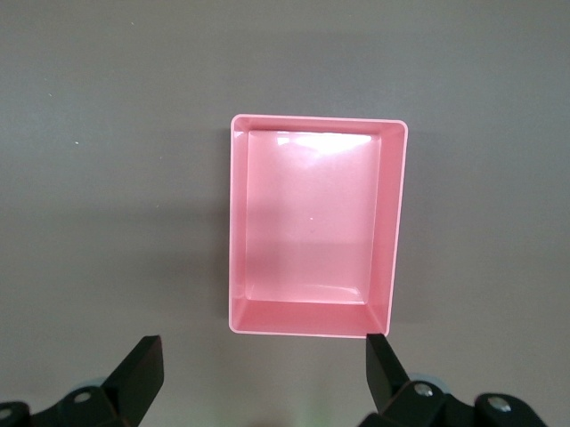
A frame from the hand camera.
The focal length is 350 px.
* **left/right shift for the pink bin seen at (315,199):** right by 0.063 meters
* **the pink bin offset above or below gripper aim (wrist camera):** up by 0.036 meters
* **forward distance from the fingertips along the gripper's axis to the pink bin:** 0.426 meters
